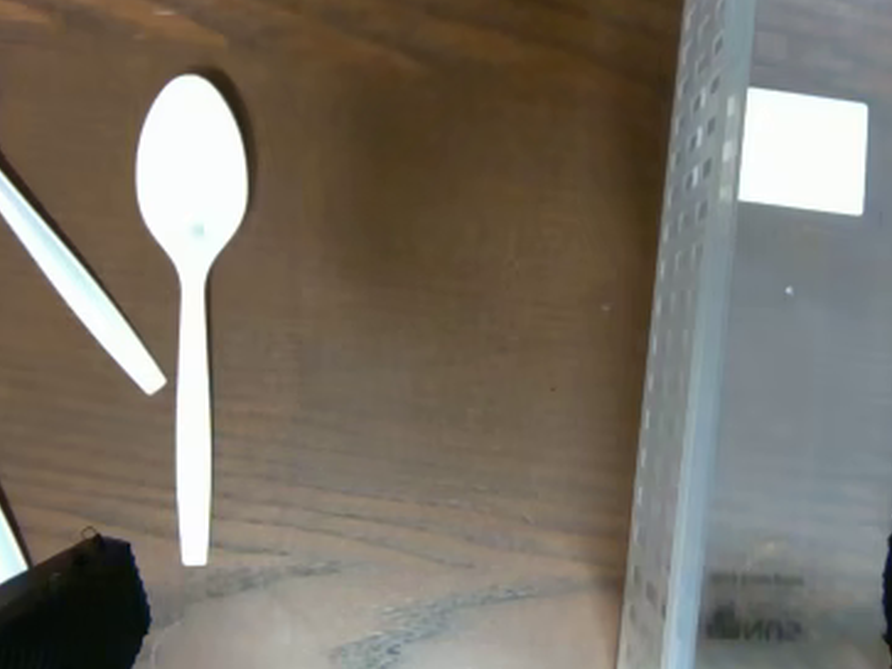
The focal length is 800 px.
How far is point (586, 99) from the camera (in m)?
0.30
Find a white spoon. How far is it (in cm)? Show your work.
Location: (190, 141)
Edge pixels: (192, 77), (192, 564)
Apparent size = 564 - 77 = 487 px
Real size ≈ 17.2 cm
Distance = focal length · real size / apparent size = 800 · 17.2 / 487 = 28.3 cm
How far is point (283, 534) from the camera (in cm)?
28.2
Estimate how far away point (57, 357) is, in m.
0.28
